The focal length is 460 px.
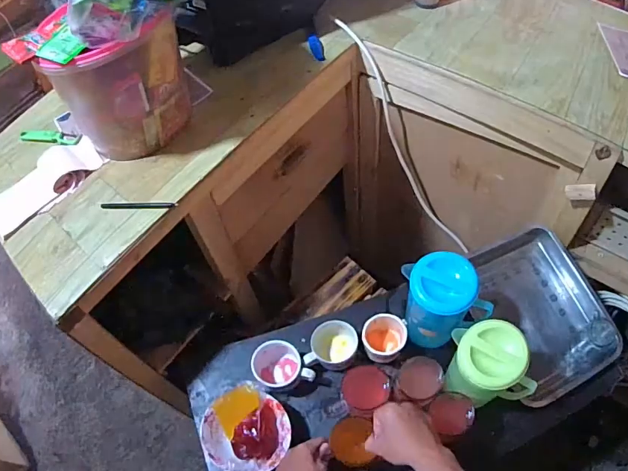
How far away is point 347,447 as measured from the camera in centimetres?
67.0

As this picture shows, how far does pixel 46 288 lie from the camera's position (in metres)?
0.611

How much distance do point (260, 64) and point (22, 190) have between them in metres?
0.525

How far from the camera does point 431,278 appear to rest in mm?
698

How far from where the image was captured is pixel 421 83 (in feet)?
2.783

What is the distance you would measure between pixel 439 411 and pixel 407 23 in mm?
784

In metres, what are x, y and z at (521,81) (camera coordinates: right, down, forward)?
(0.399, -0.283, 0.778)

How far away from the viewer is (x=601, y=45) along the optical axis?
814mm

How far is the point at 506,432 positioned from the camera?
2.417 ft

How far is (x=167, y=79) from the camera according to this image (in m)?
0.678

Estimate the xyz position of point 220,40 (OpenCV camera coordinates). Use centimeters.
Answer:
(-18.7, -37.8, 83.0)

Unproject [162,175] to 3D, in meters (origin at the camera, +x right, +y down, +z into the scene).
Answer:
(-0.251, -0.094, 0.727)

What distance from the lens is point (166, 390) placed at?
85.0 cm

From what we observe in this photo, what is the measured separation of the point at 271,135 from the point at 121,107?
0.270 meters

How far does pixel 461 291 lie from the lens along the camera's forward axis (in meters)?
0.685
